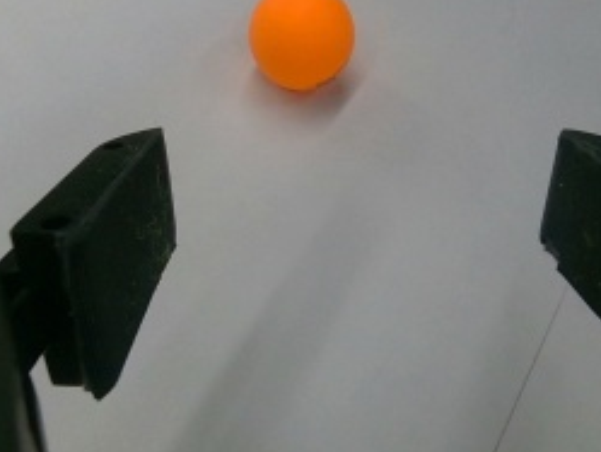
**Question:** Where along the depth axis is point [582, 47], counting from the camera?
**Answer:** 9 inches or so.

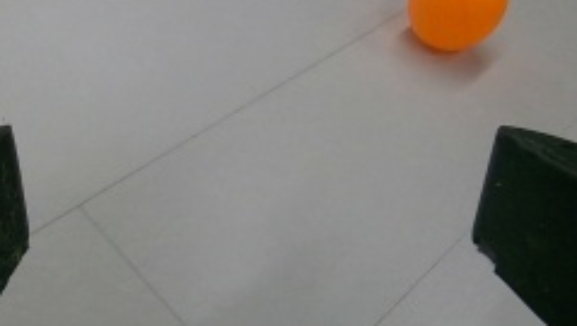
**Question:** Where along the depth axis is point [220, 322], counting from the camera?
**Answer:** 6 inches or so.

